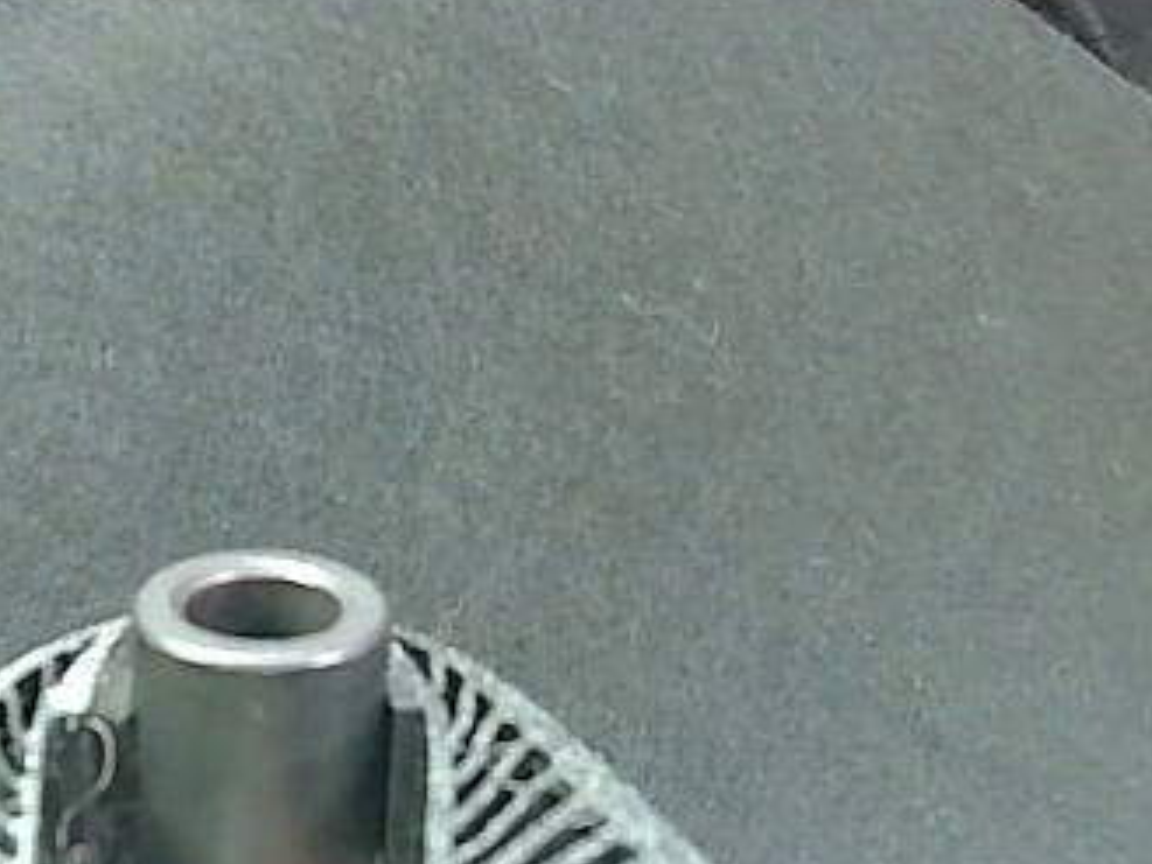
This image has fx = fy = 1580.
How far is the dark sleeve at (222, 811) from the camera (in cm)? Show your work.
True size ≈ 2.0 cm
Endpoints: (126, 809), (385, 817)
Size in the image = √((385 − 126)² + (817 − 809)²) = 259 px
Depth = focal length × true size ÷ size in the image = 1580 × 2.0 ÷ 259 = 12.2 cm
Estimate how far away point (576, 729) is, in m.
0.24
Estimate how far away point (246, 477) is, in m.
0.25
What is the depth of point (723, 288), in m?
0.30
